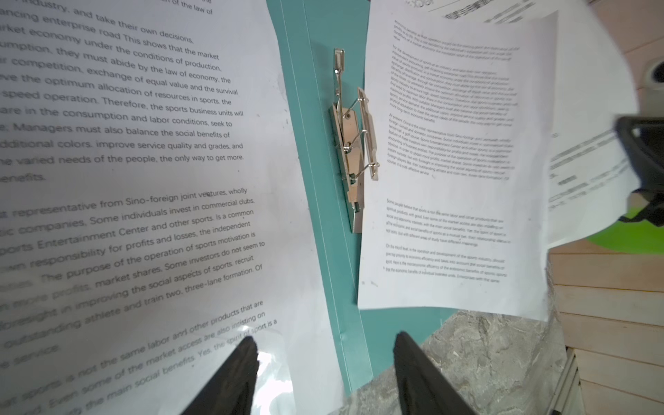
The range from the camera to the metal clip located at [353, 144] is 19 cm.
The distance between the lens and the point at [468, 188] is 24 cm.
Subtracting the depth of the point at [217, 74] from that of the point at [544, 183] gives 11 cm.
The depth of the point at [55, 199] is 10 cm.
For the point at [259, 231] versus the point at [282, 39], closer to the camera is the point at [259, 231].
